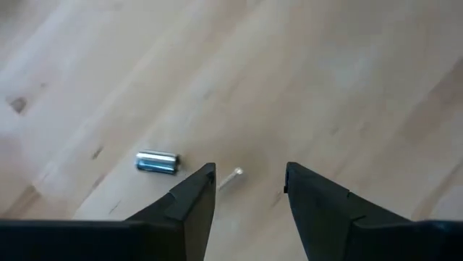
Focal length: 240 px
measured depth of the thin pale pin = 17 centimeters
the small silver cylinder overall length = 3 centimeters
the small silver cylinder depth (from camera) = 17 centimeters
